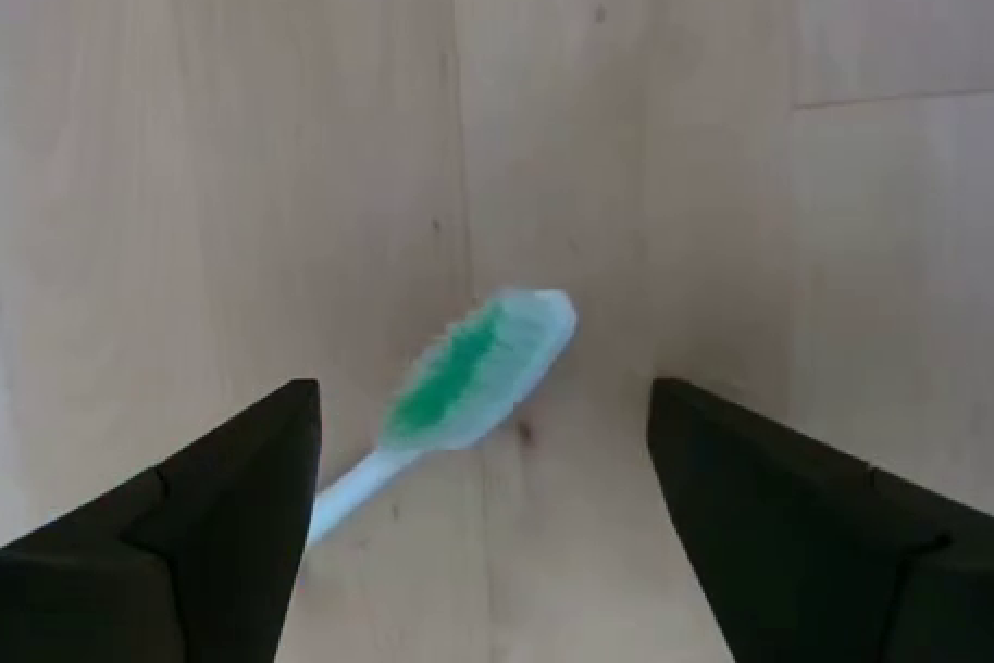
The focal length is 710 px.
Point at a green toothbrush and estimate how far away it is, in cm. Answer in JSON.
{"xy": [479, 370], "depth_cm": 10.9}
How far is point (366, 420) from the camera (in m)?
0.12
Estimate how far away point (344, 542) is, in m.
0.12
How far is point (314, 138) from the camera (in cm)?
11.1
